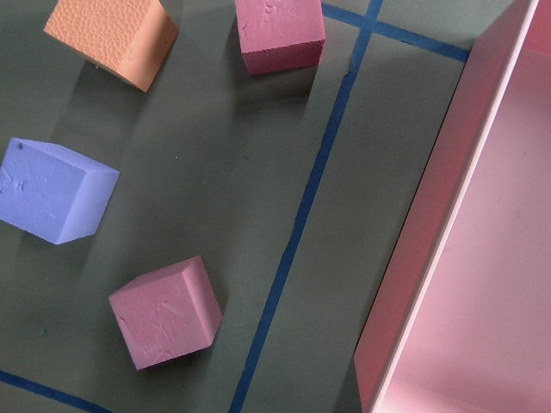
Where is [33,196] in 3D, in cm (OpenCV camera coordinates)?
(-17.6, -0.6, 28.8)

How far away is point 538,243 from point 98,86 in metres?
0.396

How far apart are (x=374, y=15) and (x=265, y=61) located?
10.5cm

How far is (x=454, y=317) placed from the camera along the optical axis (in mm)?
340

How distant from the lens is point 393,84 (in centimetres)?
33.2

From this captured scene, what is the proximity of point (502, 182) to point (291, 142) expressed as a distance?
7.07 inches

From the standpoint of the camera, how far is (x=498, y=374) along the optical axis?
342 millimetres

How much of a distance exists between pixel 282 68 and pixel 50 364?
330 millimetres

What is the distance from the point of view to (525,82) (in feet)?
1.074

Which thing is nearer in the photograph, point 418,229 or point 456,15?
point 418,229

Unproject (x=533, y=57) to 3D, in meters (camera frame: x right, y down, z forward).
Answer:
(0.211, -0.122, 0.326)

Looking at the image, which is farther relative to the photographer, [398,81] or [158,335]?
[398,81]

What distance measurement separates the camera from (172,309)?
0.292m

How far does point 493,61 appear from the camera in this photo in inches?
10.29

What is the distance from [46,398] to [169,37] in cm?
33.5

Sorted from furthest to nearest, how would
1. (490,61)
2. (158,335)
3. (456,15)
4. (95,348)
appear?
(95,348) → (456,15) → (158,335) → (490,61)

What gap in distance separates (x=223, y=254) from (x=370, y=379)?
0.153m

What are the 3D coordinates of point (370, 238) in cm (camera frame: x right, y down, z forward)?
(8.0, 2.9, 34.0)

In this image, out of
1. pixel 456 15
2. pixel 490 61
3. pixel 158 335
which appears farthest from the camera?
pixel 456 15

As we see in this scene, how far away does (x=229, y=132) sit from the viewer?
33.8 cm

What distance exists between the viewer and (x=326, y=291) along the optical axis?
0.344 metres

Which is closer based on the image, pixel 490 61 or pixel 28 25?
pixel 490 61

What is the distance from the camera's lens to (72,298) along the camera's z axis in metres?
0.351
